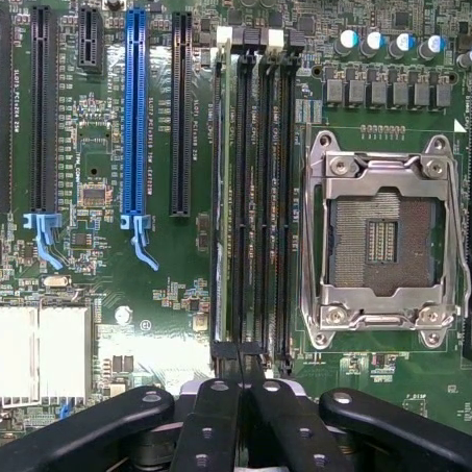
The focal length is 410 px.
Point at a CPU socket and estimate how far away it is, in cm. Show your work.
Position in the image: (383, 263)
Edge pixels: (385, 153), (385, 329)
Span in pixels = 329 - 153 = 176 px
Real span: about 8.3 cm
Distance = focal length * real span / span in pixels = 410 * 8.3 / 176 = 19.3 cm
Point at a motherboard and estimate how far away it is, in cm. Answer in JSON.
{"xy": [150, 169], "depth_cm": 19.0}
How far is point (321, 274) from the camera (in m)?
0.19
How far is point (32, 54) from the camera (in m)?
0.18
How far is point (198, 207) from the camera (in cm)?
19.2
